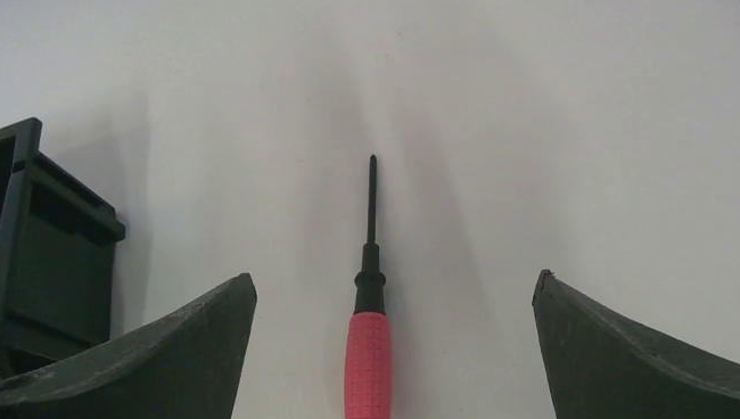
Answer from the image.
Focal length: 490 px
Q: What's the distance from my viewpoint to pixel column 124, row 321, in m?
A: 0.271 m
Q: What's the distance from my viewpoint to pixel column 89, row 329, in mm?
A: 256 mm
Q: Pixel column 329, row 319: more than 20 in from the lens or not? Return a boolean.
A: false
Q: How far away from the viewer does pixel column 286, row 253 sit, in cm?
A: 26.9 cm
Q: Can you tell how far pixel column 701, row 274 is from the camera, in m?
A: 0.214 m
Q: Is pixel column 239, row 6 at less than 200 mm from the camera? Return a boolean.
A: false
